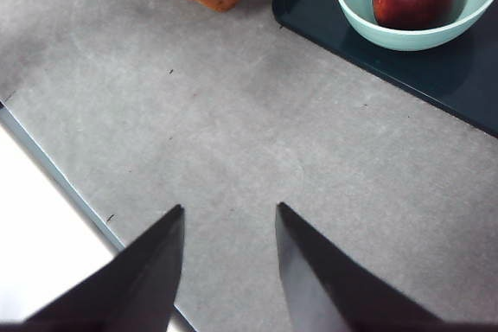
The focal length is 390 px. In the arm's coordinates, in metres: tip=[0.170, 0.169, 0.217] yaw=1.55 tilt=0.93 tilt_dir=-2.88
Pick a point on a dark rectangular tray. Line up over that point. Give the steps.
Dark rectangular tray: at (455, 74)
Spot straight below the gripper: (319, 287)
Gap right in the picture ≈ 0.125 m
Gap up in the picture ≈ 0.155 m
Picture right, in the arm's axes = (cos(yaw), sin(yaw)) = (cos(1.55), sin(1.55)) = (0.021, 1.000)
Picture up, in the arm's axes = (-sin(yaw), cos(yaw)) = (-1.000, 0.021)
Move = gap right * picture right + gap up * picture up = 0.125 * (0.021, 1.000) + 0.155 * (-1.000, 0.021) = (-0.152, 0.128) m
Target = tip + move = (0.170, 0.169) + (-0.152, 0.128) = (0.018, 0.297) m
Distance to move = sqrt((-0.152)^2 + 0.128^2) = 0.199 m
Lined up to begin with (within 0.02 m)? 0.199 >= 0.02, so no
